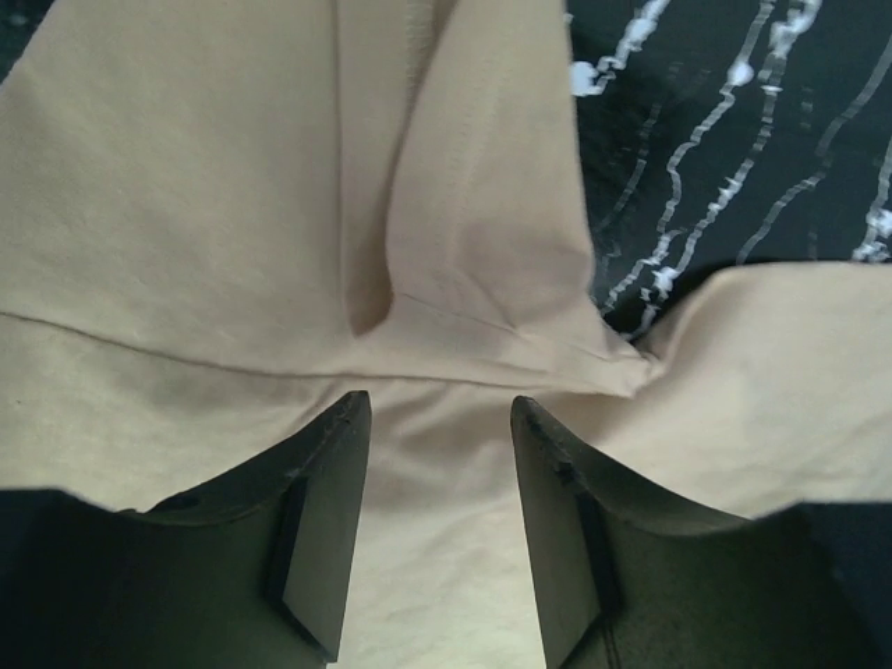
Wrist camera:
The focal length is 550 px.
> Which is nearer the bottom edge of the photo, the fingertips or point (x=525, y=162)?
The fingertips are nearer the bottom of the photo than point (x=525, y=162).
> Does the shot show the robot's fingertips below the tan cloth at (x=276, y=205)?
Yes.
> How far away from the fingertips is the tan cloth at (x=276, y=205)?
From the end effector fingertips to the tan cloth at (x=276, y=205) it is 7.0 centimeters.
